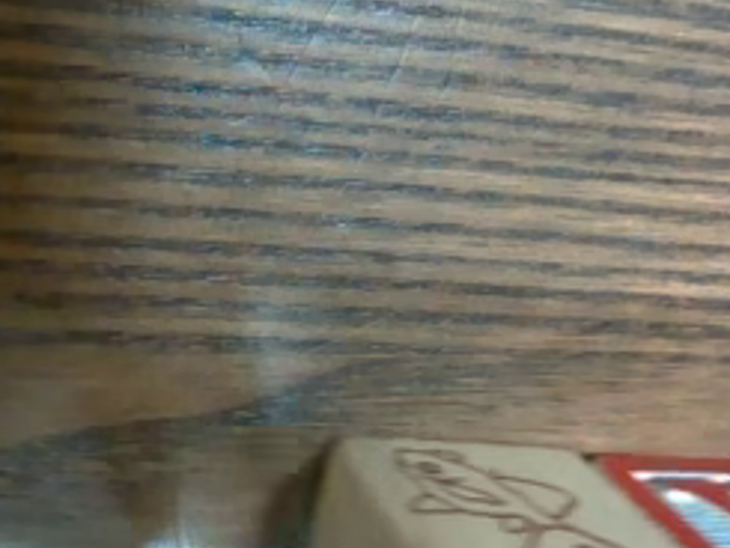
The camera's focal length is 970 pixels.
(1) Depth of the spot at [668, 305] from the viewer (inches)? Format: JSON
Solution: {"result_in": 4.3}
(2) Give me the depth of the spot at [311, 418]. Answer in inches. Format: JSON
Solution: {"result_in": 3.9}
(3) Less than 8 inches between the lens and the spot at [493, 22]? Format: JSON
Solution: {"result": true}
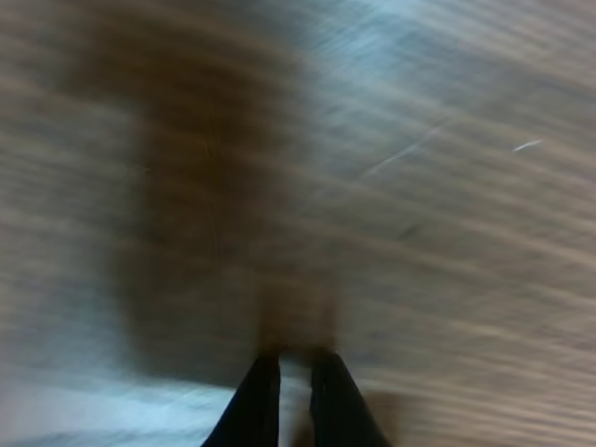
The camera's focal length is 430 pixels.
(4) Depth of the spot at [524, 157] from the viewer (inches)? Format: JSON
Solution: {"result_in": 3.5}
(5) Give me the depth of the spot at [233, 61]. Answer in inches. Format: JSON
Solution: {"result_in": 3.0}
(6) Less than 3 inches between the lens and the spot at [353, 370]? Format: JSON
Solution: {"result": false}
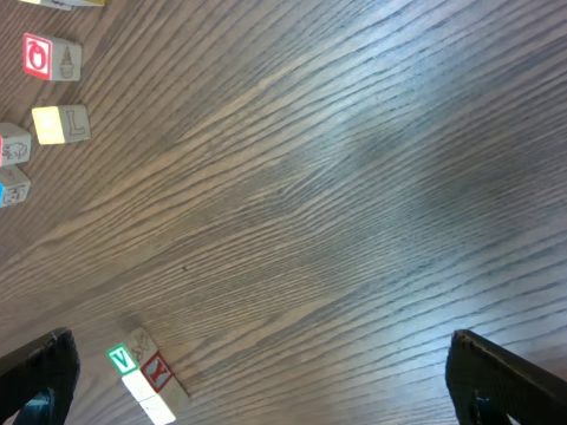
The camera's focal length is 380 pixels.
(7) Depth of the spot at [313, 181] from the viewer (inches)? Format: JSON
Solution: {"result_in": 10.9}
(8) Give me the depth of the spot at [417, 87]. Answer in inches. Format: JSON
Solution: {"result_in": 9.3}
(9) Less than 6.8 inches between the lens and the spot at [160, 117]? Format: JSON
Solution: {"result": false}
